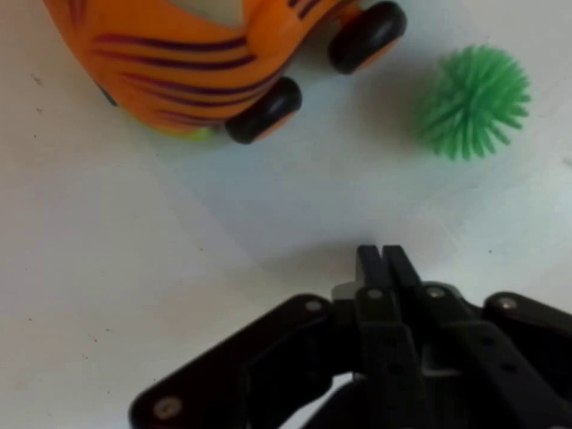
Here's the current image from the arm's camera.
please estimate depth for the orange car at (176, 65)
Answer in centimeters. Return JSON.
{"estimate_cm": 12}

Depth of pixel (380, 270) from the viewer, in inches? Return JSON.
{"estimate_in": 6}

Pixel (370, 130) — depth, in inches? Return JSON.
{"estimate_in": 7}

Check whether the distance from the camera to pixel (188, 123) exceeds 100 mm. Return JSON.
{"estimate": true}

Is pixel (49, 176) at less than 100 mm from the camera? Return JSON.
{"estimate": false}

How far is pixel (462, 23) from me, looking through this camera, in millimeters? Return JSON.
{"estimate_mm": 161}

